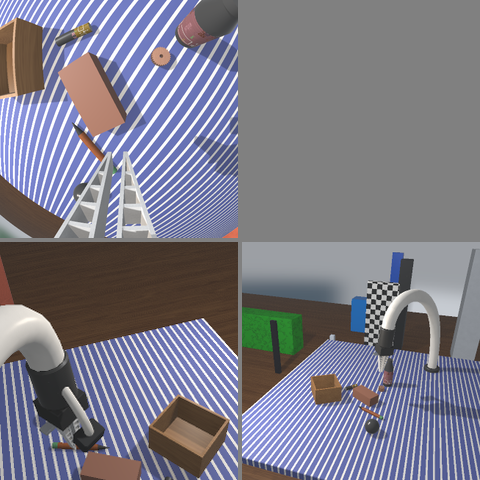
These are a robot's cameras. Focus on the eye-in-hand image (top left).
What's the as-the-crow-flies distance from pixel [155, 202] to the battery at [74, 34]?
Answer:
~405 mm
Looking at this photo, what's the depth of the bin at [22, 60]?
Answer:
~173 mm
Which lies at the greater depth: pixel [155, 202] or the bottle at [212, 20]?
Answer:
pixel [155, 202]
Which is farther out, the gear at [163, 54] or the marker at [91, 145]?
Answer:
the marker
